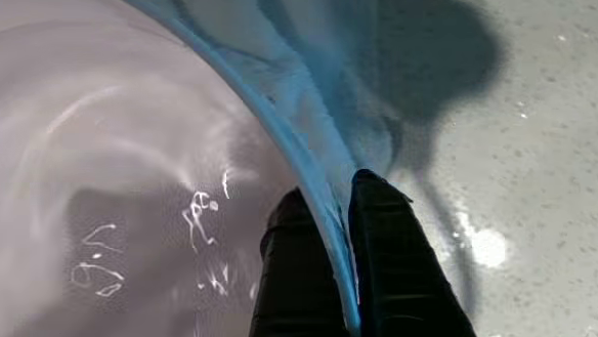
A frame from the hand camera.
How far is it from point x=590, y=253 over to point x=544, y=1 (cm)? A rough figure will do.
around 14 centimetres
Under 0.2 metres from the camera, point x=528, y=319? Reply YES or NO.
NO
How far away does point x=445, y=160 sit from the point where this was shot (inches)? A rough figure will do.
around 14 inches
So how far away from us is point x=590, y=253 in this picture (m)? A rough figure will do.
around 0.35 metres
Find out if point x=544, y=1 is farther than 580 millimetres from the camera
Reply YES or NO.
NO
